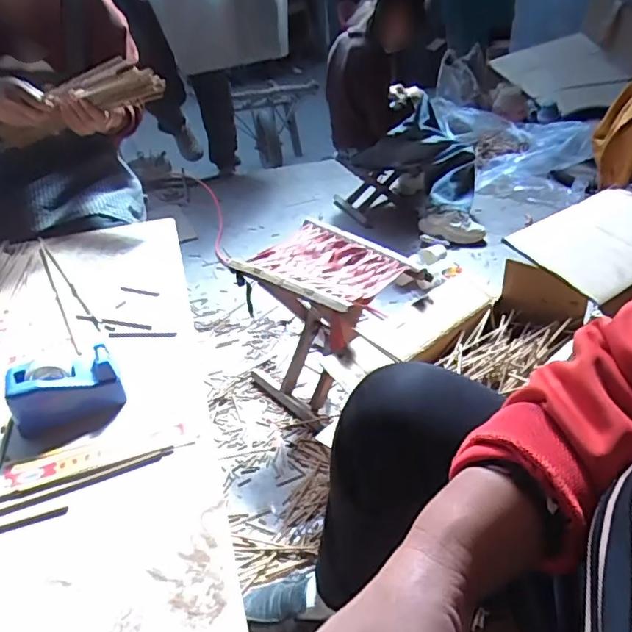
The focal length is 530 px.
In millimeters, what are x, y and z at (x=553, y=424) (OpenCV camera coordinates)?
(135, 62, 301)

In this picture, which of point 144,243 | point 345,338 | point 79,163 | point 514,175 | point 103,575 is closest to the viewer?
point 103,575

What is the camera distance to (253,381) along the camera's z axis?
118.9 centimetres

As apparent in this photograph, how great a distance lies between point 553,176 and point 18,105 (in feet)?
5.872

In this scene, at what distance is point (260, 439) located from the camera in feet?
3.460

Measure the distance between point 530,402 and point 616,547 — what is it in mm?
104

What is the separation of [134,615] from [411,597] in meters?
0.205

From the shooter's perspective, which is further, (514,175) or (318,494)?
(514,175)

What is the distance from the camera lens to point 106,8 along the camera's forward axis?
3.714ft

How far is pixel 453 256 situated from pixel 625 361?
1307 mm

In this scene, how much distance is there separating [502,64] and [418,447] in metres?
2.587

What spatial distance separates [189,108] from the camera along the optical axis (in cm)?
261.0

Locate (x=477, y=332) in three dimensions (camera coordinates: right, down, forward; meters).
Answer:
(0.296, 0.030, 0.967)

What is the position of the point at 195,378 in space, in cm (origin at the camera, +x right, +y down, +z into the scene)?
(-27.7, 14.3, 121.6)

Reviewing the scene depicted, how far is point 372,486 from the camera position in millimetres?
500

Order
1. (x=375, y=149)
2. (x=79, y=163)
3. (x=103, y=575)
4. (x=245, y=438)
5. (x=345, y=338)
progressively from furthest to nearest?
(x=375, y=149) > (x=79, y=163) > (x=245, y=438) > (x=345, y=338) > (x=103, y=575)

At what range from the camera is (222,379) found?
121.1 cm

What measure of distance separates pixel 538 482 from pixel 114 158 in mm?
1174

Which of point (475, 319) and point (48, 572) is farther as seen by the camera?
point (475, 319)

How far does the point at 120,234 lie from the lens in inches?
34.58

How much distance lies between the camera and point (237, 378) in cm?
120.4

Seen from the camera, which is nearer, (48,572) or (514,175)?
(48,572)

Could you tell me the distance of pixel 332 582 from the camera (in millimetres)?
668
